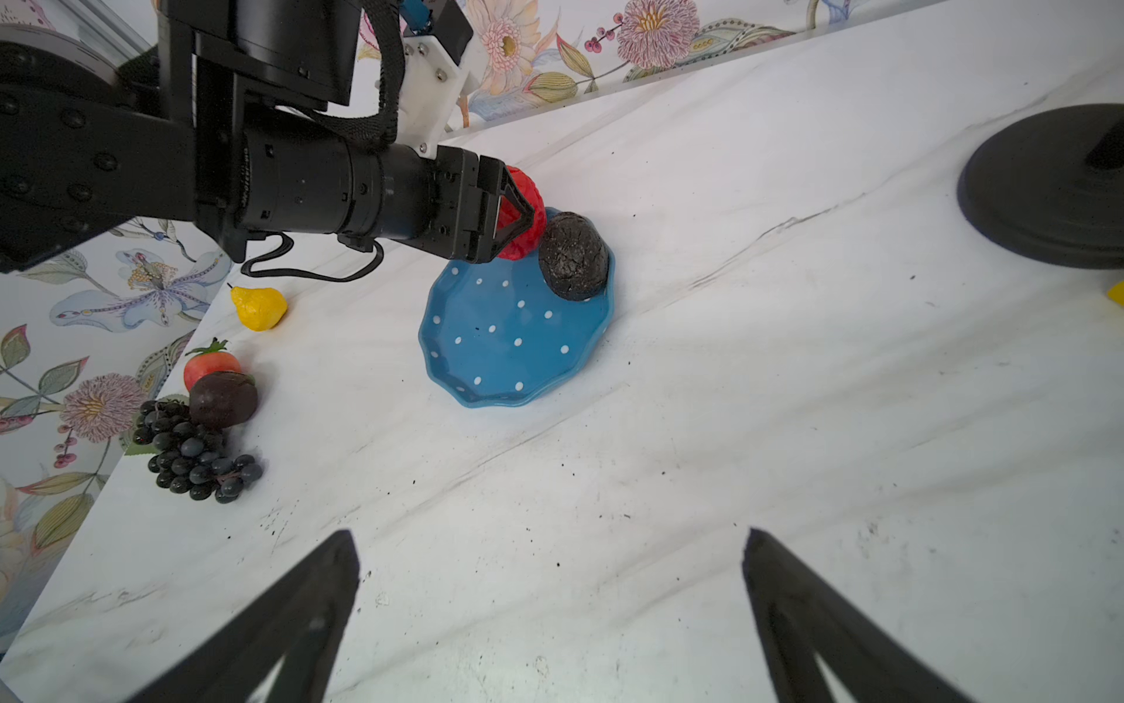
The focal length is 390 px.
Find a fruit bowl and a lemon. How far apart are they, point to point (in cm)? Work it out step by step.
Fruit bowl: at (487, 364), depth ≈ 35.6 cm
Lemon: at (259, 309), depth ≈ 49.6 cm
Difference in the image plane ≈ 31.5 cm
Depth difference = 49.6 - 35.6 = 14.0 cm
Total distance = √(difference in the image plane² + depth difference²) = √(31.5² + 14.0²) = 34.5 cm
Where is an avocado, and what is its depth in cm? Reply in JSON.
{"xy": [575, 256], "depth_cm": 30.4}
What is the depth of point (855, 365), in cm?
25.4
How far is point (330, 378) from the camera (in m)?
0.445
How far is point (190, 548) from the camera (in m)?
0.412
